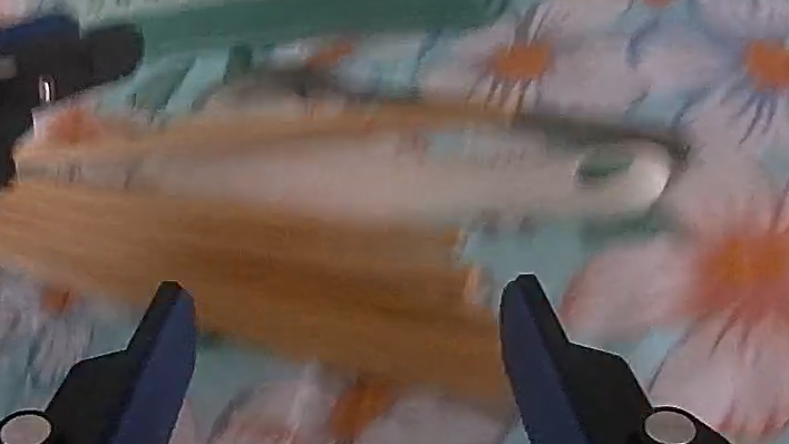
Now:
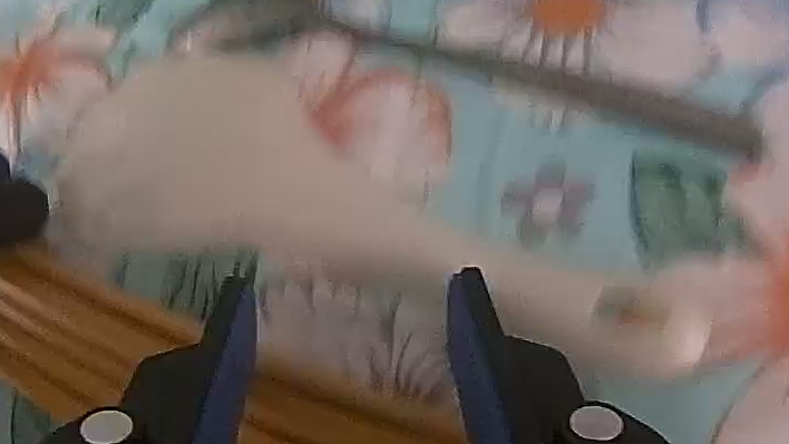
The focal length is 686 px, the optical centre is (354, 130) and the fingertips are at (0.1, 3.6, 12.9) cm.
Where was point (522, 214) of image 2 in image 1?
[487, 222]
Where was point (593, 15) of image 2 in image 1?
[544, 62]
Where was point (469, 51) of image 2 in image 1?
[444, 100]
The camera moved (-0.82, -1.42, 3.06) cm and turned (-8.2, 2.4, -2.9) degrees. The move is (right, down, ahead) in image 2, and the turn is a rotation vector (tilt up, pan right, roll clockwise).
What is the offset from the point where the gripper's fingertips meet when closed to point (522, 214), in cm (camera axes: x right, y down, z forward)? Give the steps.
In image 1: (487, 222)
Lens distortion: small
Without the rotation = (487, 222) rotated by (8.2, -2.4, 2.9) degrees = (454, 129)
Disparity in y = 129 - 214 = -85 px
Pixels from centre = 129 - 130 = -1 px
Depth = (focal length · move down - pixels from centre · move ahead) / disparity = (686 · (-1.42) - (-1) · 3.06) / (-85) = (-974.12 - (-3.06)) / (-85) = -971.06 / (-85) = 11.4 cm
Right of the camera = (x - centre x) · depth / focal length = (522 - 354) · 11.4 / 686 = 2.8 cm
Down from the camera = (y - centre y) · depth / focal length = (214 - 130) · 11.4 / 686 = 1.4 cm
From the fingertips = (right, down, depth) - fingertips = (2.8, 1.4, 11.4) - (0.1, 3.6, 12.9) = (2.7, -2.2, -1.5) cm
Is that point where the fingertips would close? no
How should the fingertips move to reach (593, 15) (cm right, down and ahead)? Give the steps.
In image 1: (544, 62)
Lens distortion: too large to triangulate
Depth ≈ 13.7 cm
Right of the camera ≈ 5.0 cm
Down from the camera ≈ -2.4 cm
From the fingertips = (right, down, depth) - fingertips = (5.0, -2.4, 13.7) - (0.1, 3.6, 12.9) = (4.9, -6.0, 0.8) cm
Is that point where the fingertips would close? no
